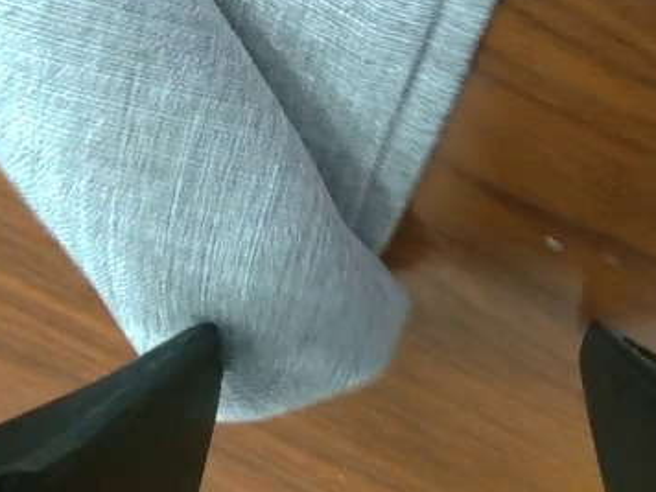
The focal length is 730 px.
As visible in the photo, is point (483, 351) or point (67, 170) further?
point (483, 351)

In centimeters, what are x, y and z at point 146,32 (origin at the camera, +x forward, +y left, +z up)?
(12.4, 3.0, 3.5)

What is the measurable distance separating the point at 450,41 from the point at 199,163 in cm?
4.9

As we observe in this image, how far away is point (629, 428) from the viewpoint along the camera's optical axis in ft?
0.370

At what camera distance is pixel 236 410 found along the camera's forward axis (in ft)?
0.516

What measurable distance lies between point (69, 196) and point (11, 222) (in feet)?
0.222

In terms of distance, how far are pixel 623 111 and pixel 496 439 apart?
9.1cm

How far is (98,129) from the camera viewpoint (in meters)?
0.128

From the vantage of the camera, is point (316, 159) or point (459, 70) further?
point (316, 159)

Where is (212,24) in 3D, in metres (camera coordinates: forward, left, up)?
(0.130, 0.020, 0.039)

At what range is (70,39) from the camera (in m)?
0.123

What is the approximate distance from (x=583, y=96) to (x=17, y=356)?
0.180 m

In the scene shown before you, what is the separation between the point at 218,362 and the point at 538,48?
3.38 inches

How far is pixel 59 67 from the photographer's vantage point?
12.5cm

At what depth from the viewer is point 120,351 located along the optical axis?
208 millimetres

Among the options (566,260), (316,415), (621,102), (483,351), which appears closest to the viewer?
(621,102)

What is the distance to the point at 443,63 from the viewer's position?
12.9 centimetres

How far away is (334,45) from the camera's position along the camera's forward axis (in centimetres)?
13.5

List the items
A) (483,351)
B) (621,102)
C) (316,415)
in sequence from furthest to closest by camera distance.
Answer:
(316,415)
(483,351)
(621,102)

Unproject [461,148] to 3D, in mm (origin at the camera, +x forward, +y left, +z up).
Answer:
(139, -26, 19)

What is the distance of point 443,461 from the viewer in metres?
0.189

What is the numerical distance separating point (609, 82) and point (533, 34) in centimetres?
1.6
